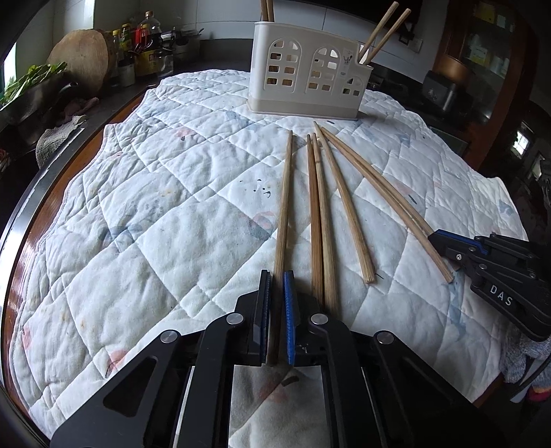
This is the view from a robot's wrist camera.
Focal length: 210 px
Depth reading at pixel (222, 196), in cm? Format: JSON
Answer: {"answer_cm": 17.0}
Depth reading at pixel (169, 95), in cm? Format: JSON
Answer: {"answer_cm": 33.9}
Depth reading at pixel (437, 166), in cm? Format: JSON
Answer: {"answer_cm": 28.3}
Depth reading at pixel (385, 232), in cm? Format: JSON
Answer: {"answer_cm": 16.5}
